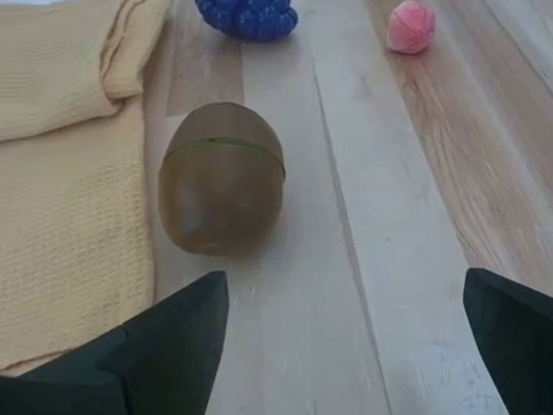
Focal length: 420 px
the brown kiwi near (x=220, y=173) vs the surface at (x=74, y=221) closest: the brown kiwi near (x=220, y=173)
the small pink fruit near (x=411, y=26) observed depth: 23.3 centimeters
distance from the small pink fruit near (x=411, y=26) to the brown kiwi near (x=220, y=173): 15.2 centimeters
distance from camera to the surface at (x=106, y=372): 6.0 centimeters
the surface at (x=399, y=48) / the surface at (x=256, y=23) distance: 8.8 centimeters
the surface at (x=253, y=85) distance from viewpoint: 25.2 centimeters
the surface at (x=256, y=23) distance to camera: 25.9 centimeters
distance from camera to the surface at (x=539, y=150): 19.2 centimeters
